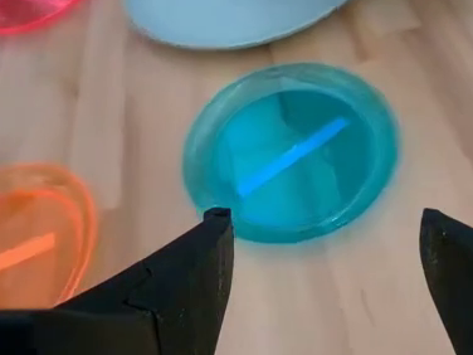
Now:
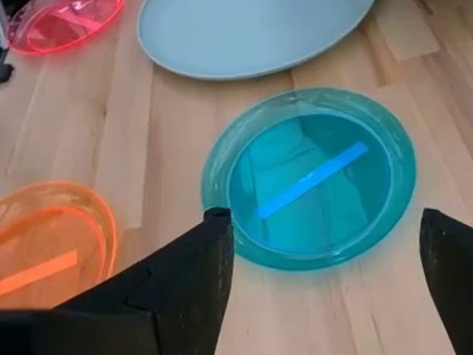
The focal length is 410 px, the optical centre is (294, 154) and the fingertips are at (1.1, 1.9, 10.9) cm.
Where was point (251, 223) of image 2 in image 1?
[235, 199]
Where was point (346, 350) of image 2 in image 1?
[334, 319]
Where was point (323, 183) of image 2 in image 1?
[307, 156]
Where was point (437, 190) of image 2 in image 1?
[420, 164]
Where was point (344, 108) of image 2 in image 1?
[325, 84]
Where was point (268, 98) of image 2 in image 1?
[249, 73]
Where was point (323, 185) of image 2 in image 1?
[307, 159]
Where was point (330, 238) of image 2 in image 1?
[314, 210]
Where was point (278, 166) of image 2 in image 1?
[261, 141]
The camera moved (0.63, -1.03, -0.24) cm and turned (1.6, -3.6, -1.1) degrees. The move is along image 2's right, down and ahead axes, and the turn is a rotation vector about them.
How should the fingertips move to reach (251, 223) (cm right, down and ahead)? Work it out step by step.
Same point in image 1: (235, 199)
Lens distortion: small
Without the rotation = (235, 199) rotated by (-1.6, 3.6, 1.1) degrees = (260, 209)
Shift in y = 209 - 223 = -14 px
Pixels from centre = 209 - 154 = 55 px
Depth = (focal length · move down - pixels from centre · move ahead) / shift = (410 · (-1.03) - 55 · (-0.24)) / (-14) = (-422.3 - (-13.2)) / (-14) = -409.1 / (-14) = 29.2 cm
Right of the camera = (x - centre x) · depth / focal length = (251 - 294) · 29.2 / 410 = -3.1 cm
Down from the camera = (y - centre y) · depth / focal length = (223 - 154) · 29.2 / 410 = 4.9 cm
Offset = (right, down, depth) - fingertips = (-3.1, 4.9, 29.2) - (1.1, 1.9, 10.9) = (-4.2, 3.0, 18.3) cm
Between the fingers? no
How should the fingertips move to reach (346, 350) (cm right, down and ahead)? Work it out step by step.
Same point in image 1: (334, 319)
Lens distortion: small, but the shift is too small to rely on once the turn is undone
Depth by eye ≈ 23.4 cm
Right of the camera = (x - centre x) · depth / focal length = (346 - 294) · 23.4 / 410 = 3.0 cm
Down from the camera = (y - centre y) · depth / focal length = (350 - 154) · 23.4 / 410 = 11.2 cm
Offset = (right, down, depth) - fingertips = (3.0, 11.2, 23.4) - (1.1, 1.9, 10.9) = (1.9, 9.3, 12.5) cm
Between the fingers? no
